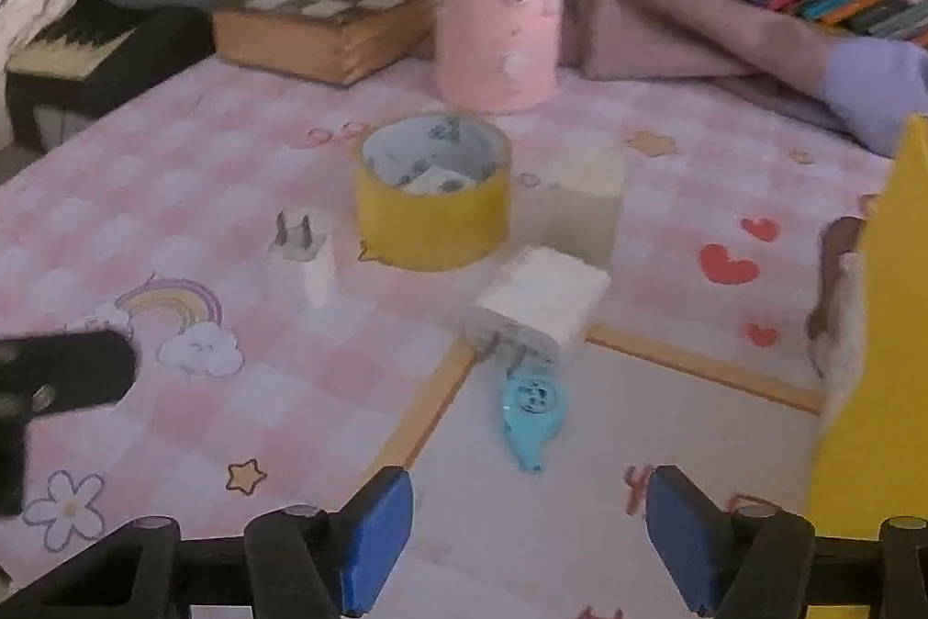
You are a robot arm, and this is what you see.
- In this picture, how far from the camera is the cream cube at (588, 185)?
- 30.9 cm
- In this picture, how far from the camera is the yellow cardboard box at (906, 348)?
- 19.2 cm
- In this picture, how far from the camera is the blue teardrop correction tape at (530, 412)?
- 26.6 cm
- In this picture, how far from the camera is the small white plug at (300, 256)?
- 29.9 cm
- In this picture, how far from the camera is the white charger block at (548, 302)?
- 28.8 cm
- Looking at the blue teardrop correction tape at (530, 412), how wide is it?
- 2.5 cm
